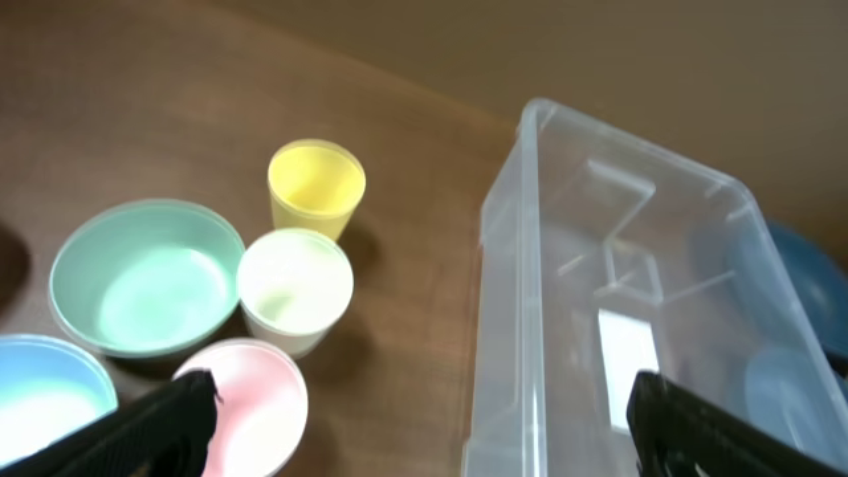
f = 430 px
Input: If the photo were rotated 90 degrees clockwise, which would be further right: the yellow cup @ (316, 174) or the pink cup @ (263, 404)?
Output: the yellow cup
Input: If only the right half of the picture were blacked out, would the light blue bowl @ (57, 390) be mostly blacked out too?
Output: no
